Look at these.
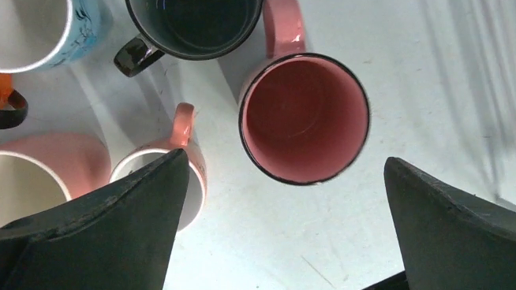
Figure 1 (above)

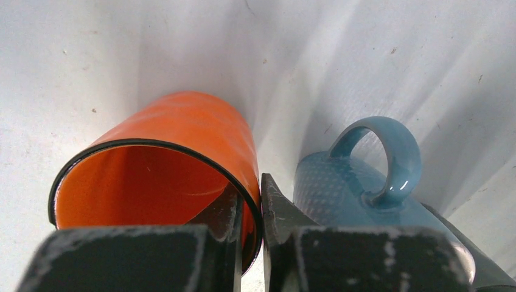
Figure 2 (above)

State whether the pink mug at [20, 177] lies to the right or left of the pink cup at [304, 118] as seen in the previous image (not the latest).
left
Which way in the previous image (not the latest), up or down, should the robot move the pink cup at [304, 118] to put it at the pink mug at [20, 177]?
down
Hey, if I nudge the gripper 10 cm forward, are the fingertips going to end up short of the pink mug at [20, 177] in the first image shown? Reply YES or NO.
NO
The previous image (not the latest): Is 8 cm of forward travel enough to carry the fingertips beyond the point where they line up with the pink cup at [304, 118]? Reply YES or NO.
NO
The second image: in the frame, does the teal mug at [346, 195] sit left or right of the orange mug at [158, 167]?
right
